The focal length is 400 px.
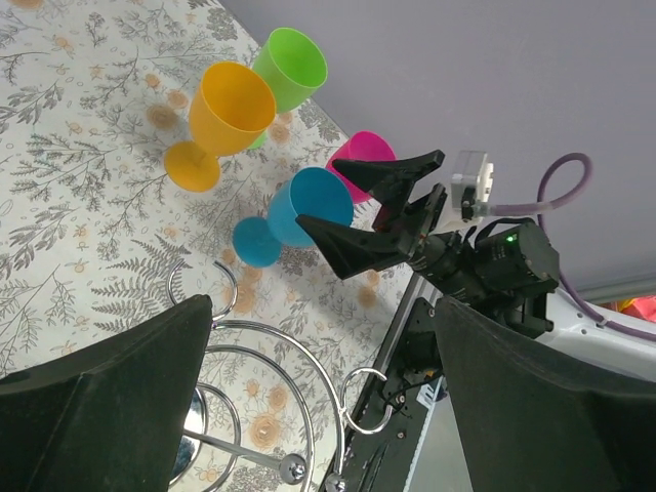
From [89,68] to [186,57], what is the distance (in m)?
0.137

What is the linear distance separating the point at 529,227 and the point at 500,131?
1.176 feet

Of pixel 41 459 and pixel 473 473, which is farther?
pixel 473 473

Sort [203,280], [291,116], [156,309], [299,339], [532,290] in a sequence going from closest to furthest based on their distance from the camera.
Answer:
[532,290]
[156,309]
[203,280]
[299,339]
[291,116]

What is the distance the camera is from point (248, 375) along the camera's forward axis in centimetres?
50.9

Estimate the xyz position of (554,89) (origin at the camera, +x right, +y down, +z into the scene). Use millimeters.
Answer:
(330, -240, 584)

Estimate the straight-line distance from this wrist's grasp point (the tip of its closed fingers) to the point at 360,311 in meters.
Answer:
0.504

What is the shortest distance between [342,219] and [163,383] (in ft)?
1.237

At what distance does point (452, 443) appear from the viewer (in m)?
0.682

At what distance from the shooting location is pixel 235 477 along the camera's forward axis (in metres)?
0.465

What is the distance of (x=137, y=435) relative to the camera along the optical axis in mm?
93

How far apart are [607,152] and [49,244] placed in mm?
771

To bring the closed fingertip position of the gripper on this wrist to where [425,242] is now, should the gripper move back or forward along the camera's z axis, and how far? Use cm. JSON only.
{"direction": "forward", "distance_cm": 24.6}

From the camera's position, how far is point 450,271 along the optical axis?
40.9cm

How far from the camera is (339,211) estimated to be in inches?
18.67

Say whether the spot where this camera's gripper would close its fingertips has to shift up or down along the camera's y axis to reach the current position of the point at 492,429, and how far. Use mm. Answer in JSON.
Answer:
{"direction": "down", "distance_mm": 26}

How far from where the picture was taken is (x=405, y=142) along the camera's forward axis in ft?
2.513

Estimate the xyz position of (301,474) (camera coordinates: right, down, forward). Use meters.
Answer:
(-0.014, 0.108, 0.191)

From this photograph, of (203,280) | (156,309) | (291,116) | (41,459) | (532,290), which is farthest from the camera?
(291,116)

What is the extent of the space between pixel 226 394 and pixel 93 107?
0.391 m

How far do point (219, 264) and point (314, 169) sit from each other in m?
0.182

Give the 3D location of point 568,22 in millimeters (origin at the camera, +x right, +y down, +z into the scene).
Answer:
(313, -303, 520)

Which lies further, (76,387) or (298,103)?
(298,103)

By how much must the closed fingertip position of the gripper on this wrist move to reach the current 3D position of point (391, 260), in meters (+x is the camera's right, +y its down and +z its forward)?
(0.057, -0.010, 0.206)

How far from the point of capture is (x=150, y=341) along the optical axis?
3.90 inches

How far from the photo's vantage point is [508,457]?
0.089 m

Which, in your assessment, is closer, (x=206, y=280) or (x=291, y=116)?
(x=206, y=280)
